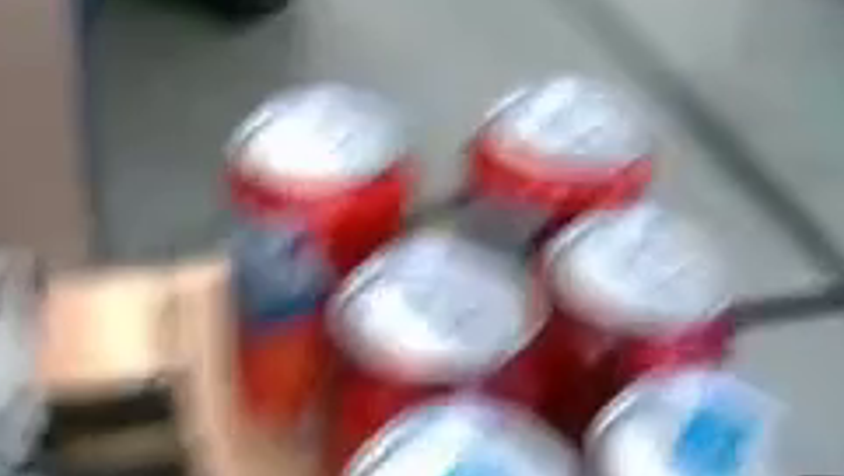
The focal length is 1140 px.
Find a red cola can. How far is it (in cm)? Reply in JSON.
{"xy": [316, 152], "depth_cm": 37.4}
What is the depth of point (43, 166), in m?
1.887
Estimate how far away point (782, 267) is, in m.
2.177
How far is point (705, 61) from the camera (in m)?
2.825
